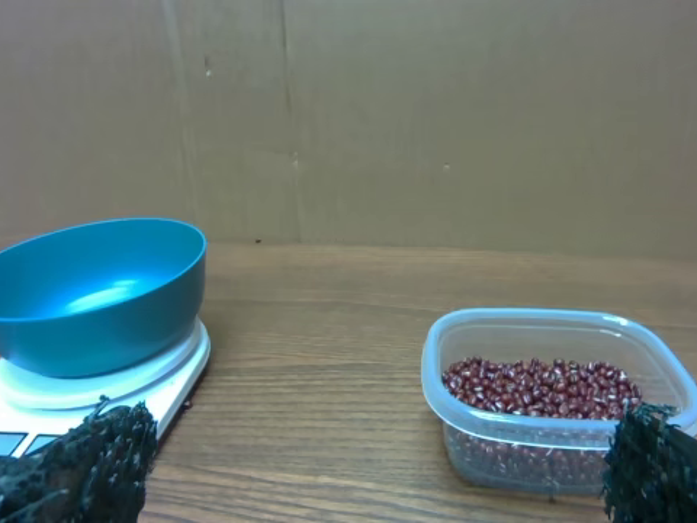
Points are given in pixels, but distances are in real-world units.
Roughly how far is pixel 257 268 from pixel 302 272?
58 millimetres

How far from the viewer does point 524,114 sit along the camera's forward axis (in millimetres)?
529

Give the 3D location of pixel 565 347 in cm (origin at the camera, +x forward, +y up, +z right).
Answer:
(33.4, -6.4, 15.9)

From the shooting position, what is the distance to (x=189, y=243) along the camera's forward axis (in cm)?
42.2

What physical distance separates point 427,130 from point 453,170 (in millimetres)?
59

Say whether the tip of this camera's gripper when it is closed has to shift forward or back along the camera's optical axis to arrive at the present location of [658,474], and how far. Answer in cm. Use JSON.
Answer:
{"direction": "back", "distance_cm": 1.8}

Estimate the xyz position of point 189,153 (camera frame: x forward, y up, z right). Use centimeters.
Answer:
(62.8, 14.0, -20.5)

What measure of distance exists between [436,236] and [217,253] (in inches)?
11.34

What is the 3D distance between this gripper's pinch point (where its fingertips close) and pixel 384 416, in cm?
26.9

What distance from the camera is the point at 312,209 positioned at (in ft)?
2.065

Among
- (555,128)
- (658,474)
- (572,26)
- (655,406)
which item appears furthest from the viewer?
(555,128)

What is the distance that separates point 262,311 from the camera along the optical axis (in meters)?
0.494

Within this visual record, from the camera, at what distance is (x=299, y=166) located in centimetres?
60.8

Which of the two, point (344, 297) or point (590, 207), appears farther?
point (590, 207)

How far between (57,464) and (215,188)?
1.963 feet

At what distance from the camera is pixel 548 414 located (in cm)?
28.5

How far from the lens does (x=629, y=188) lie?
1.778 ft

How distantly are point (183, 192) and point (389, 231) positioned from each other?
0.928 feet

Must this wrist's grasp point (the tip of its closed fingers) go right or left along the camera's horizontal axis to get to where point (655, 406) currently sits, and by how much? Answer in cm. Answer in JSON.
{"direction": "right", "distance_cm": 18.7}

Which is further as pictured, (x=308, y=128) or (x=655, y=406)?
(x=308, y=128)

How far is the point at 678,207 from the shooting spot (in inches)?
21.25

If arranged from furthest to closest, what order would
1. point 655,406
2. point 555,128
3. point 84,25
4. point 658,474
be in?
point 84,25 > point 555,128 > point 655,406 > point 658,474

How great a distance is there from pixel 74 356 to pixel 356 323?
0.237 meters

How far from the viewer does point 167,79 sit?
1.939 feet

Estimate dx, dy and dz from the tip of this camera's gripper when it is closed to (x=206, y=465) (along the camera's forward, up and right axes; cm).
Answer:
(22.5, -10.1, -10.1)

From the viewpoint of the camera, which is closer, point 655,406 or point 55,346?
point 655,406

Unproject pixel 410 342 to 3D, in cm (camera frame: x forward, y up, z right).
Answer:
(43.3, -7.4, 5.7)
